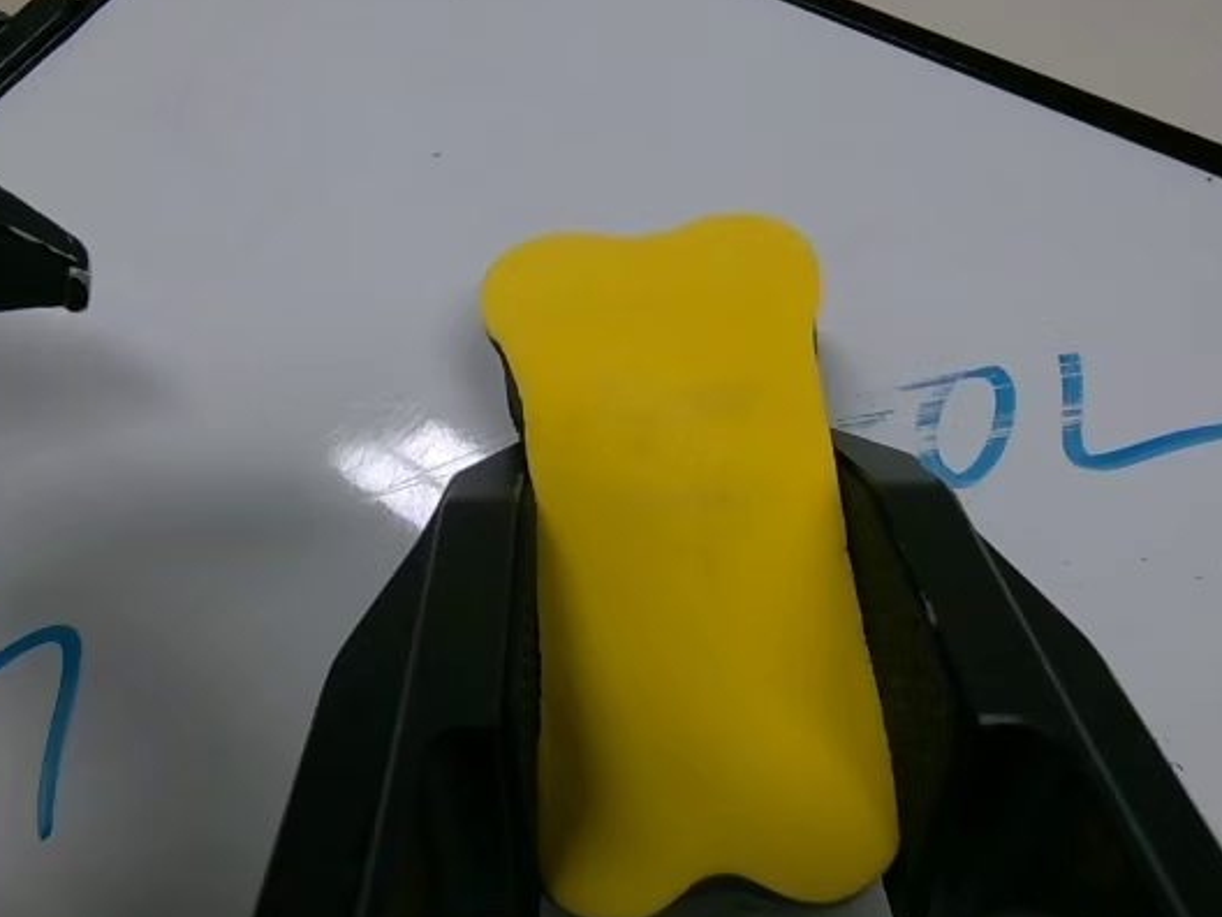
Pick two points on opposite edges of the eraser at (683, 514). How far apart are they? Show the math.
Actual size ≈ 6.4 cm
Endpoints: (653, 236), (724, 873)
Apparent size = √((724 - 653)² + (873 - 236)²) = 641 px
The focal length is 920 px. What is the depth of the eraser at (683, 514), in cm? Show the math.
Depth = focal length · actual size / apparent size = 920 · 6.4 / 641 = 9.2 cm
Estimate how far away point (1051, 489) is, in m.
0.108
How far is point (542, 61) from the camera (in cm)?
14.1
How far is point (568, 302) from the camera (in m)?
0.100
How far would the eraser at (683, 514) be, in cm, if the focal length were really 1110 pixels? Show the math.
Depth = focal length · actual size / apparent size = 1110 · 6.4 / 641 = 11.1 cm
